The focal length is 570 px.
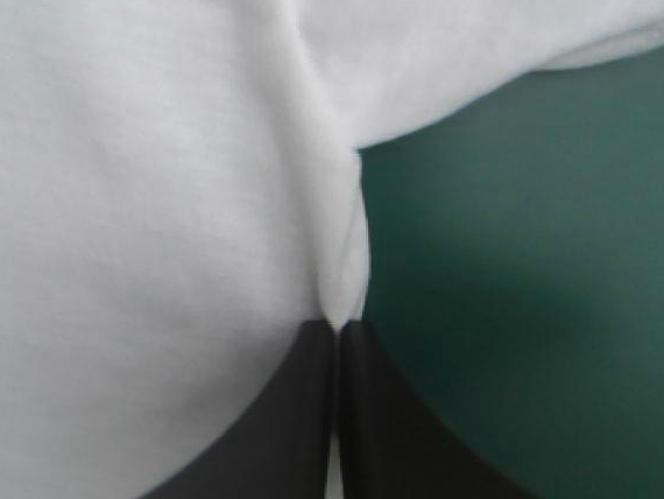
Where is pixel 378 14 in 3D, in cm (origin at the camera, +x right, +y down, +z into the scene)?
(0.8, -4.1, 9.9)

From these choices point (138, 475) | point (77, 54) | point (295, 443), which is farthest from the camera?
point (138, 475)

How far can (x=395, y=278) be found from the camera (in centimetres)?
11.2

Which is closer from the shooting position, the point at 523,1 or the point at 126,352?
the point at 523,1

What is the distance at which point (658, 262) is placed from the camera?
0.106 m

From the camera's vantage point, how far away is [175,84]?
10.5 centimetres

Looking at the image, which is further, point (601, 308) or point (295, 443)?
point (601, 308)

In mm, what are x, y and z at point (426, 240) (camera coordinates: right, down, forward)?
(18, -2, 109)

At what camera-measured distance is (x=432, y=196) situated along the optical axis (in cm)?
10.7

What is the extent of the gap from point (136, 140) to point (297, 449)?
63mm

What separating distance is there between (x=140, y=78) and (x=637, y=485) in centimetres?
12.3

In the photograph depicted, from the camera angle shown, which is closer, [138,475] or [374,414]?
[374,414]

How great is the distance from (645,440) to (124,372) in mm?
103

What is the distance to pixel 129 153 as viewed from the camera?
0.350ft

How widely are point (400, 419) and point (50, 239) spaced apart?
0.246 feet

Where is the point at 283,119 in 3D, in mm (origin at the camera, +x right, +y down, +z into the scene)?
(-9, -24, 104)

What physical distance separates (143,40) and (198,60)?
10 mm

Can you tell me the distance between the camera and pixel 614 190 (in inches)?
4.09

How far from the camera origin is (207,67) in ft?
0.340

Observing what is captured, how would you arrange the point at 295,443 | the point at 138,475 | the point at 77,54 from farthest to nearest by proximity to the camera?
the point at 138,475, the point at 77,54, the point at 295,443

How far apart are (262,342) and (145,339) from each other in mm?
24

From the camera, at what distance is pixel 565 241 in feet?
0.343

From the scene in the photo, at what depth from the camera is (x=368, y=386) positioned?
9.2 cm
